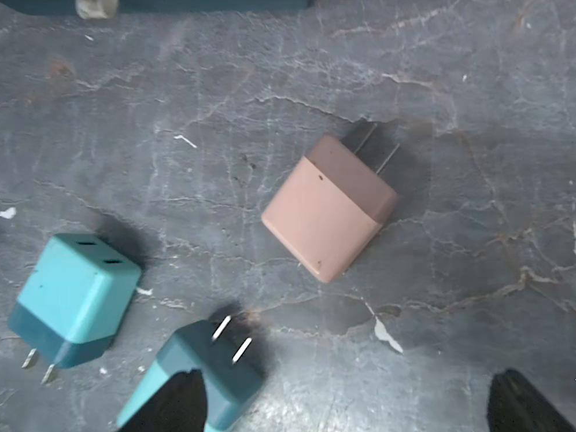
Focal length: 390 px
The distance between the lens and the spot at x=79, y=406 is 23 cm.
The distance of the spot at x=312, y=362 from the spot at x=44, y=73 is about 22 cm.
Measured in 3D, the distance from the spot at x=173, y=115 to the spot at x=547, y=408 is 20 cm.
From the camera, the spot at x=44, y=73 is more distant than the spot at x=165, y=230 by 4 cm.
